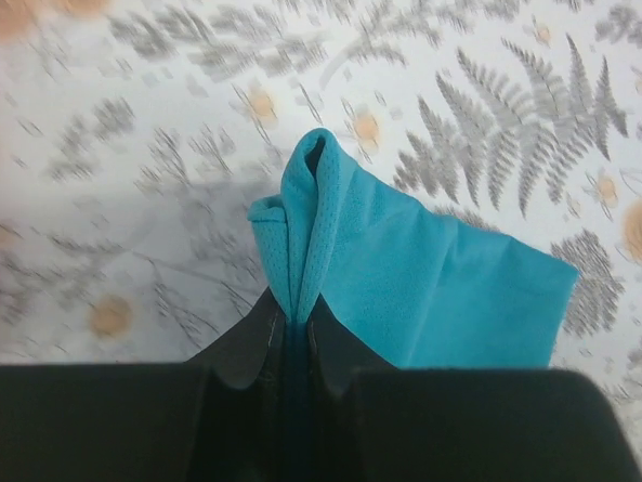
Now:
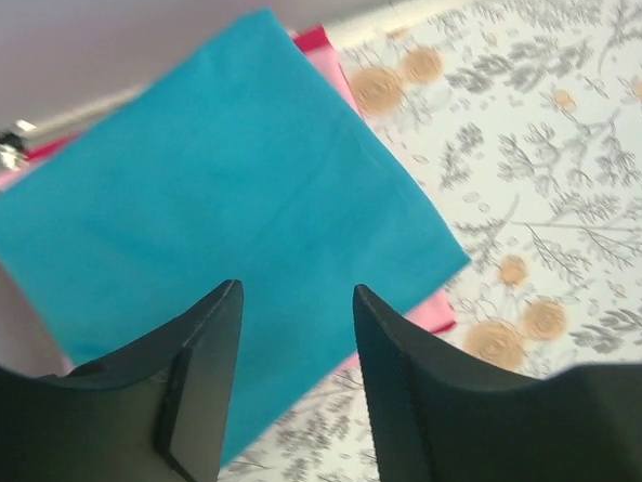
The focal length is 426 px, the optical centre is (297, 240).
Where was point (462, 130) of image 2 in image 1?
[107, 105]
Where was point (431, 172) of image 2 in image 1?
[38, 151]
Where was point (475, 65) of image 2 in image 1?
[159, 17]
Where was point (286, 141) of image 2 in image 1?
out of view
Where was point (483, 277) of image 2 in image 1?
[67, 316]
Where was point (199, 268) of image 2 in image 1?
out of view
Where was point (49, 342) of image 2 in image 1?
out of view
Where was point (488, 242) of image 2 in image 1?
[90, 270]
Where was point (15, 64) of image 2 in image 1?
out of view
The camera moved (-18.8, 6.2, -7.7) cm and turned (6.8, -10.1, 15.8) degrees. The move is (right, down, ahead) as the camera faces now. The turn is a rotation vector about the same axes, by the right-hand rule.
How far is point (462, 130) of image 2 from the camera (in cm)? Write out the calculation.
Same point in image 1: (107, 105)
Lens distortion: small
Corrected for the turn = (107, 105) rotated by (-6.8, 10.1, -15.8) degrees = (174, 207)
Shift in x = 174 - 462 = -288 px
Pixels from centre = 174 - 297 = -123 px
Depth = (focal length * move right - pixels from centre * move ahead) / shift = (426 * (-18.8) - (-123) * (-7.7)) / (-288) = (-8008.8 - 947.1) / (-288) = -8955.9 / (-288) = 31.1 cm
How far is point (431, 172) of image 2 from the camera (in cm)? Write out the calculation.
Same point in image 1: (38, 151)
Lens distortion: small
Corrected for the turn = (38, 151) rotated by (-6.8, 10.1, -15.8) degrees = (127, 264)
Shift in x = 127 - 431 = -304 px
Pixels from centre = 127 - 297 = -170 px
Depth = (focal length * move right - pixels from centre * move ahead) / shift = (426 * (-18.8) - (-170) * (-7.7)) / (-304) = (-8008.8 - 1309) / (-304) = -9317.8 / (-304) = 30.7 cm
